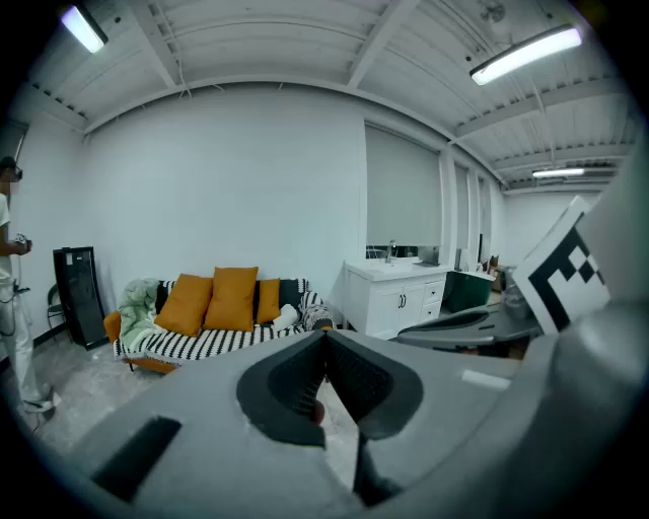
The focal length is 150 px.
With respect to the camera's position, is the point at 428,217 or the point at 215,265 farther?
the point at 428,217

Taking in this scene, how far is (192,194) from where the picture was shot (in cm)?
107.9

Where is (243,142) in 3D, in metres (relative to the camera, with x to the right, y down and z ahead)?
(-0.768, -1.094, 1.149)

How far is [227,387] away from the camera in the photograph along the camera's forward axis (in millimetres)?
44

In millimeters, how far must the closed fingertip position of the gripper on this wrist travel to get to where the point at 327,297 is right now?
1491

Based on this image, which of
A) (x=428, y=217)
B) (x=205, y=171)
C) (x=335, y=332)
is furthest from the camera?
(x=428, y=217)

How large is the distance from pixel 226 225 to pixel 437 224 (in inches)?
112.97

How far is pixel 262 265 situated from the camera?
4.403 feet

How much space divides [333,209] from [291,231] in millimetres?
462

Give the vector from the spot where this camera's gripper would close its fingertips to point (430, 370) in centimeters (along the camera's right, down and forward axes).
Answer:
(3.9, -0.3, -5.9)

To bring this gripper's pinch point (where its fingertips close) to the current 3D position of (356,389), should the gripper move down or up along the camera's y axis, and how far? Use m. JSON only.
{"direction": "down", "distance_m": 0.023}

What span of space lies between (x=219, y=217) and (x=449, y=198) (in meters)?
3.17

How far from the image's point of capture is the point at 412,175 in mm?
1883

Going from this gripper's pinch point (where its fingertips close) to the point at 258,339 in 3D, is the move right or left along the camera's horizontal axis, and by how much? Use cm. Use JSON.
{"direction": "left", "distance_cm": 45.7}

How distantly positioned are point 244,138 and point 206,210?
2.548 ft

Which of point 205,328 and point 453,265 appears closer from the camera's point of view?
point 205,328

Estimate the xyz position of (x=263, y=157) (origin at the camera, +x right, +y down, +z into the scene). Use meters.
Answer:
(-0.576, -0.934, 1.223)

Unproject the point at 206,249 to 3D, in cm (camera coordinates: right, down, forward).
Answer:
(-106.9, -7.0, 118.0)

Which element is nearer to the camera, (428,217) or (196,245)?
(196,245)

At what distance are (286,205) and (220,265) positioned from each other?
815mm

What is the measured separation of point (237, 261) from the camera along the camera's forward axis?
1.27m

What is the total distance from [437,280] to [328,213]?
1309mm

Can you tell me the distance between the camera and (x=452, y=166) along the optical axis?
1961 millimetres

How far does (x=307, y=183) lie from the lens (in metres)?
1.37

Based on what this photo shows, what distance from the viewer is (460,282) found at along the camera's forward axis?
170.6cm

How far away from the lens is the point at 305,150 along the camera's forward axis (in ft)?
4.33

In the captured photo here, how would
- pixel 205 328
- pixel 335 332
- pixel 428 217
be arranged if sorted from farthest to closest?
pixel 428 217 > pixel 205 328 > pixel 335 332
